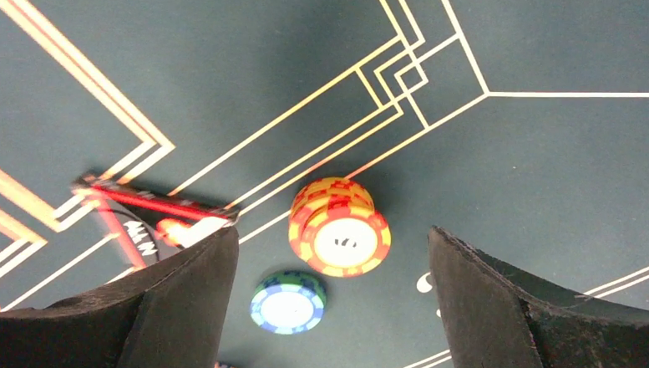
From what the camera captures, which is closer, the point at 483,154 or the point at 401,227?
the point at 483,154

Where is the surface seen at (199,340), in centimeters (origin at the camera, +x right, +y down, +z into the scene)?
(-3.8, 4.7, 10.9)

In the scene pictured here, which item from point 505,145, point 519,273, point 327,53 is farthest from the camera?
point 505,145

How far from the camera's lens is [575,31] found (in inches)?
5.30

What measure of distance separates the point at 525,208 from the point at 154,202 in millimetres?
177

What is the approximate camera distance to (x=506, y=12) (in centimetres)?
13.1

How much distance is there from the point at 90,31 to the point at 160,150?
0.163 ft

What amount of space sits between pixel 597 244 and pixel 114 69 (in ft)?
0.807

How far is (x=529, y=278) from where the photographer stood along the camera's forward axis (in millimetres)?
89

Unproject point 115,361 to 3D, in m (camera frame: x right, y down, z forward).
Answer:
(-0.039, 0.033, 0.068)

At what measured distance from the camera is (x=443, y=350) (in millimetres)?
236

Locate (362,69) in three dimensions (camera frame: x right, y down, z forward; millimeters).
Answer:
(15, -45, 142)

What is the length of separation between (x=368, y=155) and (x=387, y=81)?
33 mm

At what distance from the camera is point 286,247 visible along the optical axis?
0.187 metres

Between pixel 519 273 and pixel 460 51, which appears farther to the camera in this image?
pixel 460 51

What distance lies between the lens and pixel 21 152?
6.20 inches

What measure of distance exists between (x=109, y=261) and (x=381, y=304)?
150mm

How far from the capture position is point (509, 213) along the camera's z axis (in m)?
0.179

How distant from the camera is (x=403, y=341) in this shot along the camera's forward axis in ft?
0.754

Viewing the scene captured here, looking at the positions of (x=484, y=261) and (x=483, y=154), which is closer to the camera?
(x=484, y=261)

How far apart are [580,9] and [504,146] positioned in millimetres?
57

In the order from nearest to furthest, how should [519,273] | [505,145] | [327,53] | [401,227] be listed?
[519,273] → [327,53] → [505,145] → [401,227]

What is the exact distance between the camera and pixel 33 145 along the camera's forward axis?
6.14 inches
